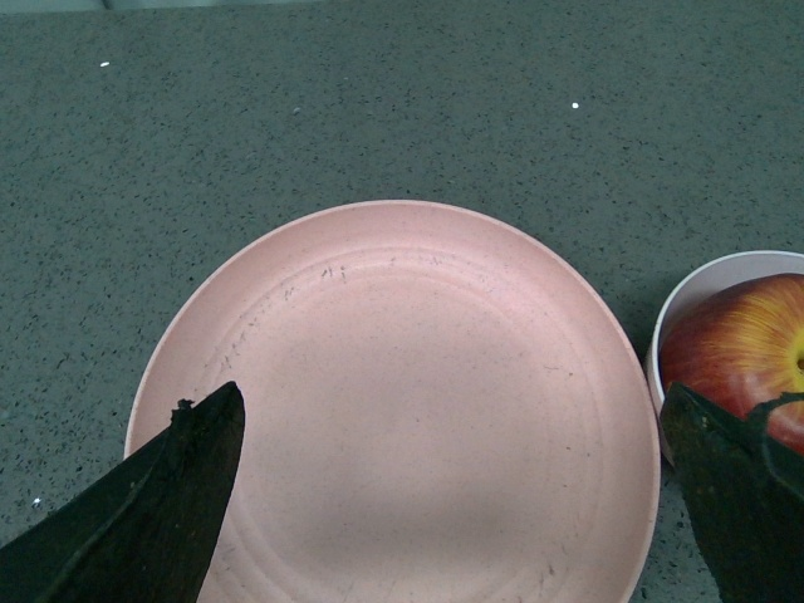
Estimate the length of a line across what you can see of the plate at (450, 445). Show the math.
True span ≈ 22.1 cm
Edges: (135, 402), (650, 402)
Span in pixels = 650 - 135 = 515 px
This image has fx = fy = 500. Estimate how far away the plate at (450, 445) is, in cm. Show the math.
Depth = focal length × true span / span in pixels = 500 × 22.1 / 515 = 21.5 cm
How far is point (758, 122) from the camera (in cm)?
32.1
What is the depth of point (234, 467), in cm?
9.5
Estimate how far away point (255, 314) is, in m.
0.254
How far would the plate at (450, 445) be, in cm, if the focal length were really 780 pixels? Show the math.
Depth = focal length × true span / span in pixels = 780 × 22.1 / 515 = 33.5 cm
